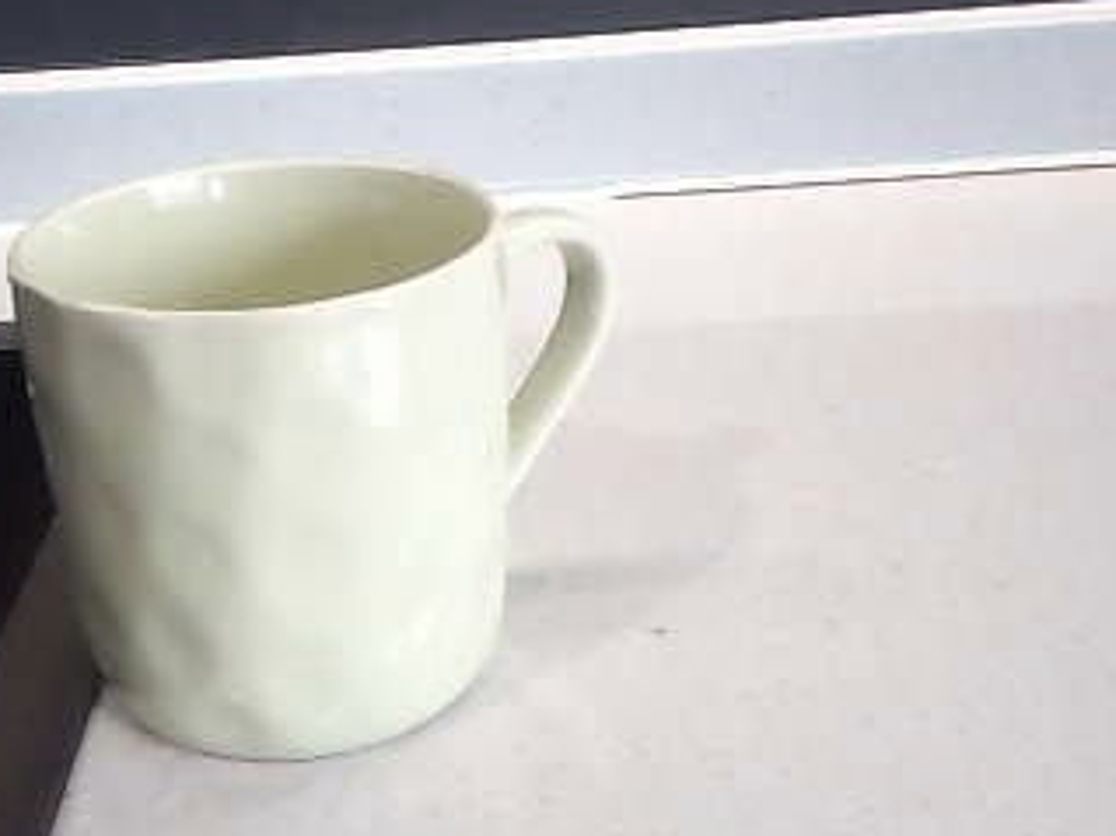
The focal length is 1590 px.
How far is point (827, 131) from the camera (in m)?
0.574
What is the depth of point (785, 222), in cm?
55.2
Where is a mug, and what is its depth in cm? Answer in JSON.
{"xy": [274, 449], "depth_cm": 26.2}
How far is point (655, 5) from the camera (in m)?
0.579
